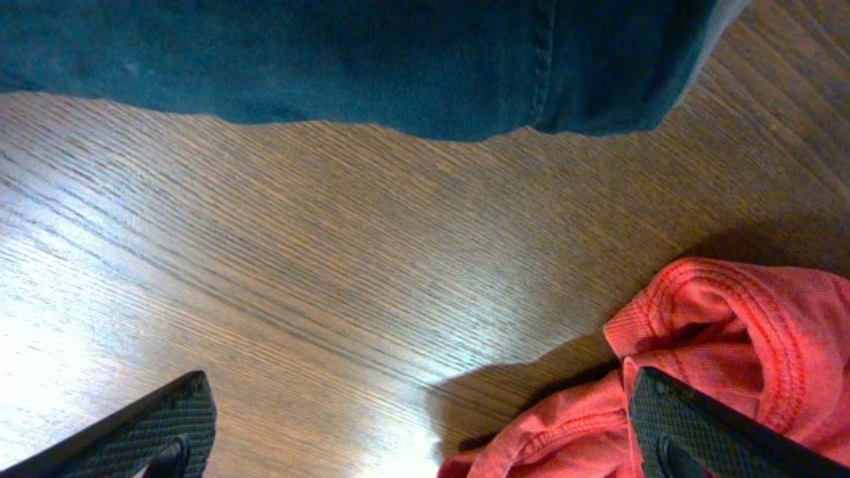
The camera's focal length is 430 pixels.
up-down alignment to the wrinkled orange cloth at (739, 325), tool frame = Down: 26 millimeters.
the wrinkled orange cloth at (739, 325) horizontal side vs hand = Right.
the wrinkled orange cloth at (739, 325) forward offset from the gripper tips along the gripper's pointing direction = 57 millimeters.
